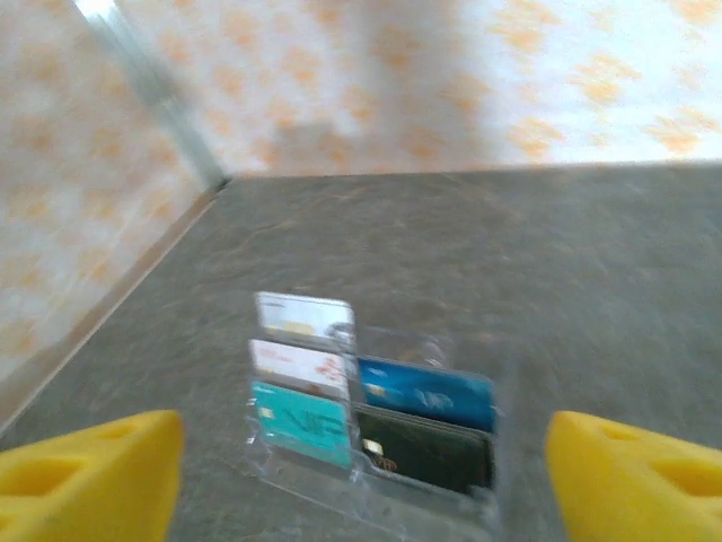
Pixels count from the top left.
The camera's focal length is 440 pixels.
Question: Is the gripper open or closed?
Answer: It's open.

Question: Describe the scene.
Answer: A clear plastic holder with several colorful cards in it sits on a dark grey surface. Behind it and to the left are pale walls with an orange floral pattern. Two blurry yellow gripper fingers show at the lower left and right edges.

Question: What is the direct line distance between point (579,503) and point (252,434)? Answer in cm.
Answer: approximately 36.3 cm

Question: The blue card near (428,390) and point (304,208): how much farther off is the second one? Answer in cm.
Answer: approximately 36.1 cm

Question: Along the viewing direction, how far away is the teal card near (304,421)? Answer in cm.
Answer: approximately 32.5 cm

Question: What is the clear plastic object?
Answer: It is a transparent holder with several cards in it.

